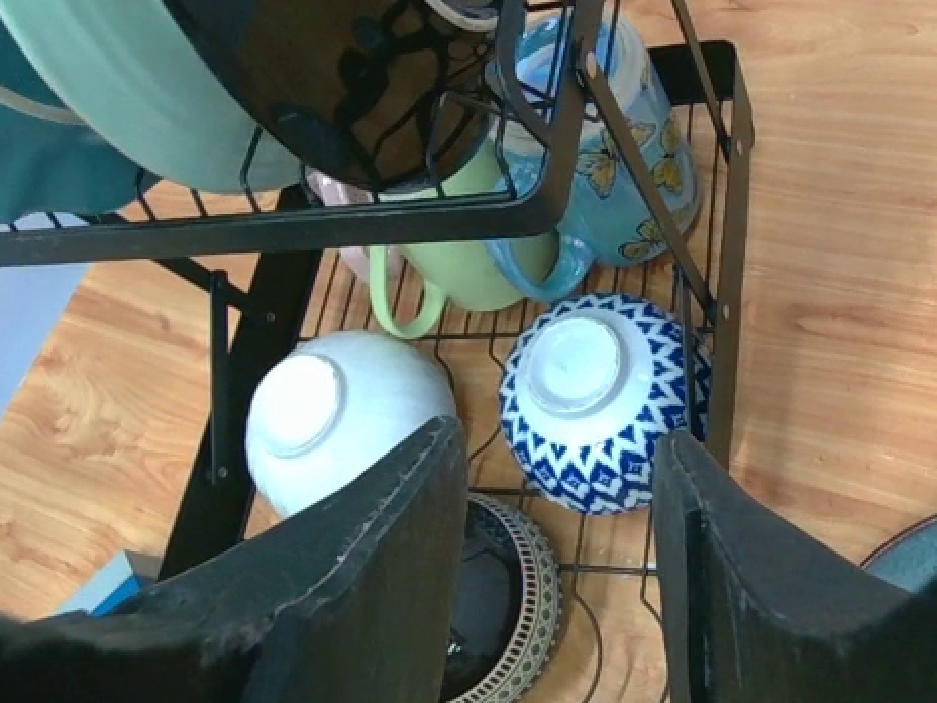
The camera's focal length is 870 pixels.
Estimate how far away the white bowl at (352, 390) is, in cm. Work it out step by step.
Real size ≈ 10.3 cm
Edges: (249, 463), (419, 354)
Size in pixels = √((419 - 249)² + (463 - 354)²) = 202 px
Depth = focal length × real size / size in pixels = 870 × 10.3 / 202 = 44.4 cm
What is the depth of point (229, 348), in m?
0.49
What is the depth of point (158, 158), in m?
0.26
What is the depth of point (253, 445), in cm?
45.0
